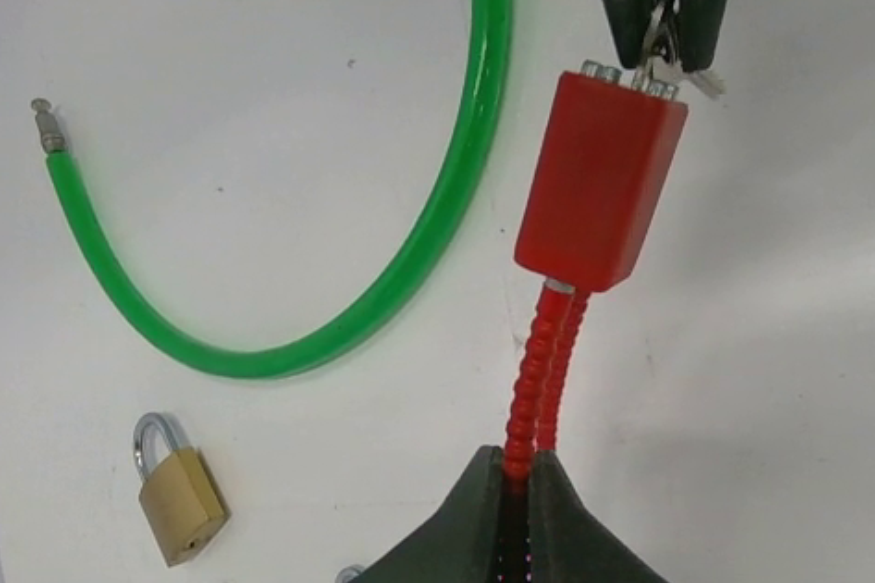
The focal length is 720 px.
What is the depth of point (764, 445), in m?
0.197
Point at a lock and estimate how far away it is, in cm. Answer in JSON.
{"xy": [180, 498], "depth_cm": 33.6}
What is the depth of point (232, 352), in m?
0.321
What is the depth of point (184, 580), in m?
0.367
